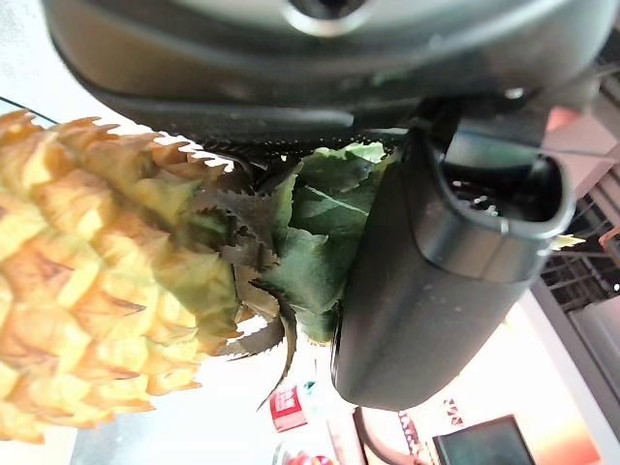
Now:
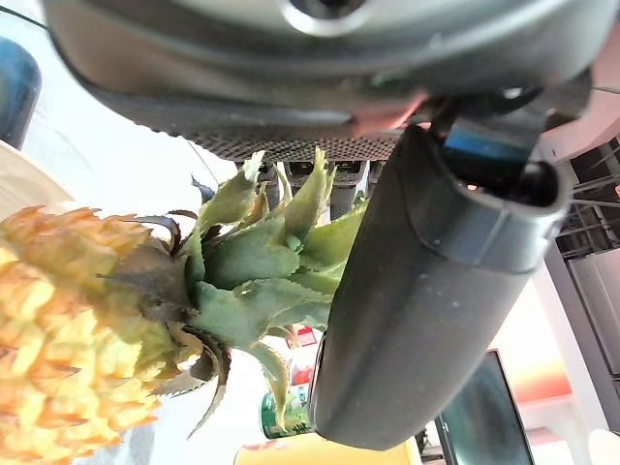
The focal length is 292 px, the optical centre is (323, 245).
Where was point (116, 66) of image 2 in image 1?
on the gripper
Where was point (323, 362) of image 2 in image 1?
on the gripper
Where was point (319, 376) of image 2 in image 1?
on the gripper
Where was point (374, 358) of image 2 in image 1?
on the gripper
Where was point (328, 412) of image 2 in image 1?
on the gripper
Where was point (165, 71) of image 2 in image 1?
on the gripper
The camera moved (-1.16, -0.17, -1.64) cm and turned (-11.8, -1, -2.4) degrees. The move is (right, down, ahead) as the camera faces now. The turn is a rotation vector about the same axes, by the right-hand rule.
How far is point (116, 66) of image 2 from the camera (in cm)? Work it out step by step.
In image 1: it moves with the camera, so can't triangulate
Estimated depth: about 4.5 cm
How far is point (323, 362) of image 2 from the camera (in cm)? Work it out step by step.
In image 1: it moves with the camera, so can't triangulate
Estimated depth: about 7.9 cm
